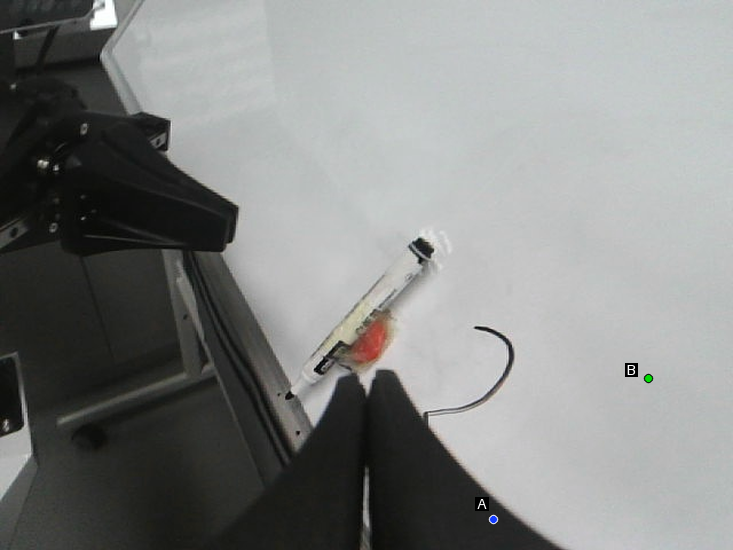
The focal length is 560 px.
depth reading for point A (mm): 65
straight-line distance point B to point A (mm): 225
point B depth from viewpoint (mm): 259
